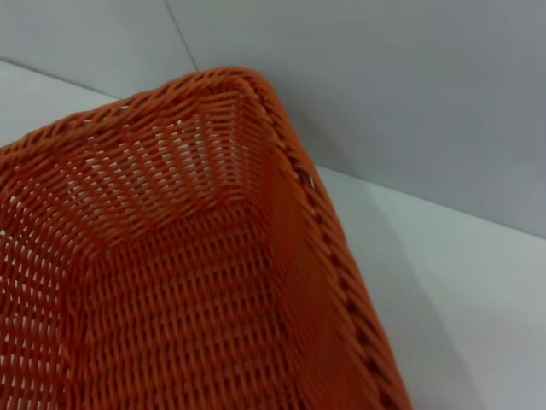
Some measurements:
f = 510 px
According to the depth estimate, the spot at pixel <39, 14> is 18 inches from the camera.
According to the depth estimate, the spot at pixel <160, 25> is 14 inches from the camera.
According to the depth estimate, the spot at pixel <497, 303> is 12 inches from the camera.
